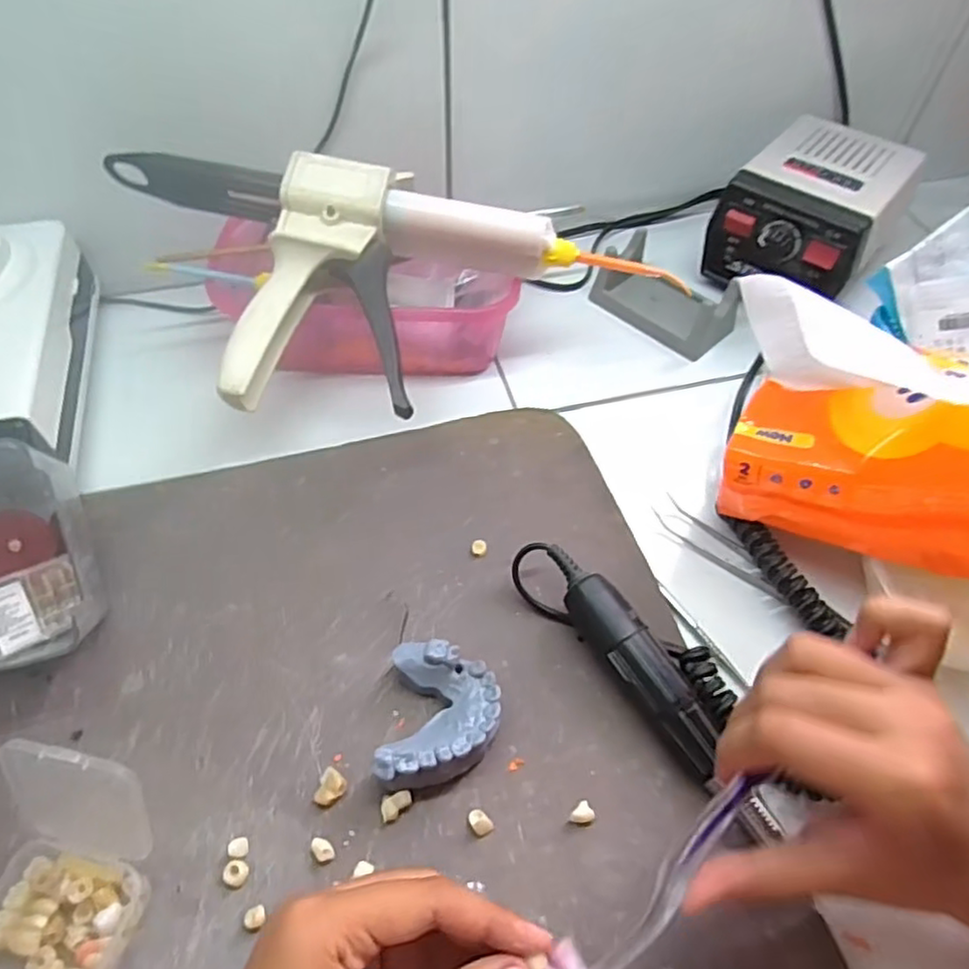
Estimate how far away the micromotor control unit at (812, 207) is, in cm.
48.1
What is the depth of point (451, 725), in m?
0.300
